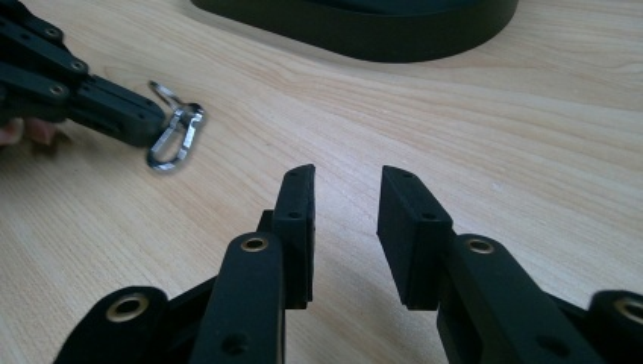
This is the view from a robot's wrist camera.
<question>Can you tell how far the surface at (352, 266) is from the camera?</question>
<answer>13.2 centimeters</answer>
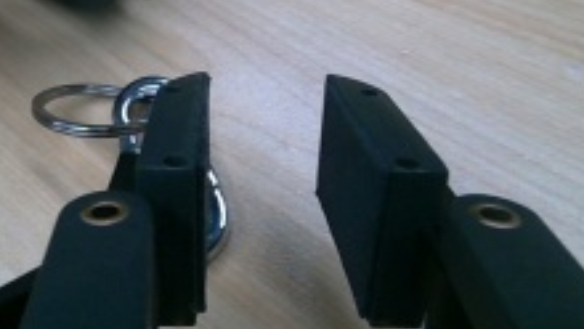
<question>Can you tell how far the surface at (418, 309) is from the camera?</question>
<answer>8.4 centimeters</answer>
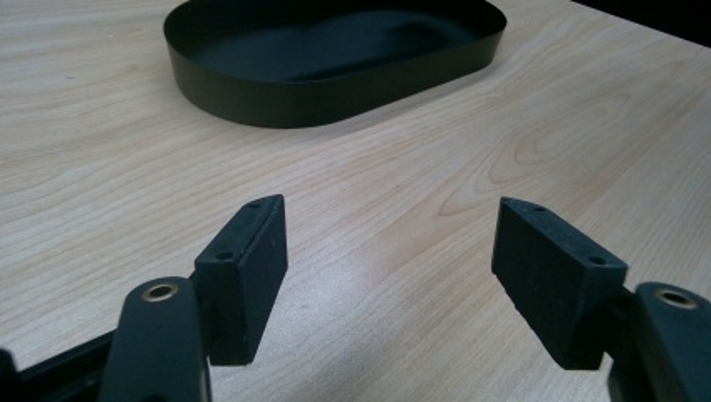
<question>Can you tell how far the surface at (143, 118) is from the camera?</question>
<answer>21.4 centimeters</answer>
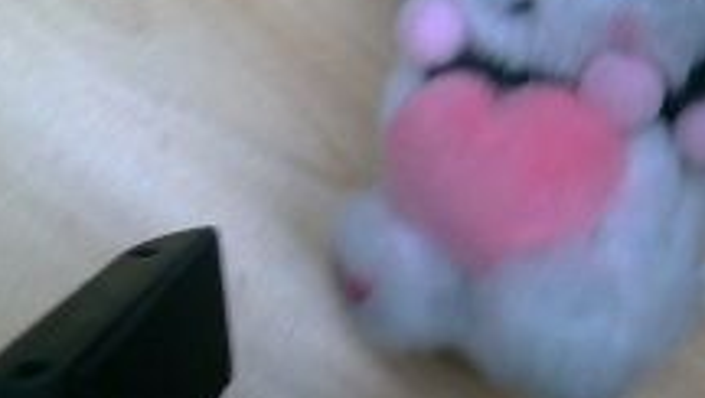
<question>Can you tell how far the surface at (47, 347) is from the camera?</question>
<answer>6.8 centimeters</answer>
